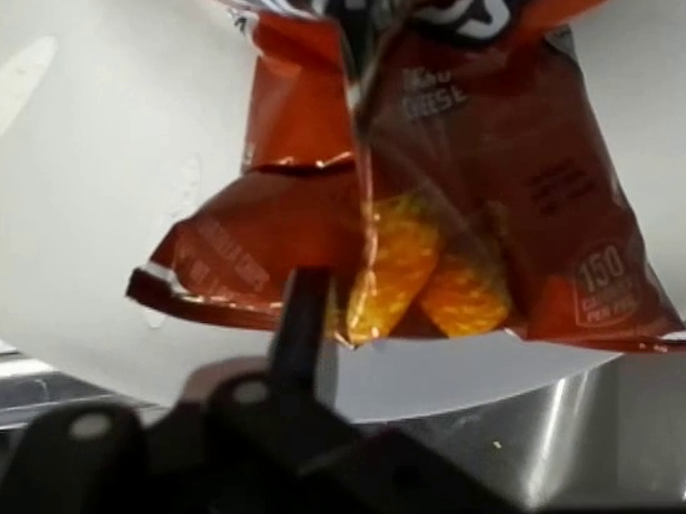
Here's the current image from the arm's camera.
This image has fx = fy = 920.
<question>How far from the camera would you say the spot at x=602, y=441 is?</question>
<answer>Maybe 0.518 m.</answer>
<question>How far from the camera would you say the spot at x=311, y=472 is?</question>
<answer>Maybe 0.096 m.</answer>
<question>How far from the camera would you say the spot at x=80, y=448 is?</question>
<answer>Maybe 0.107 m.</answer>
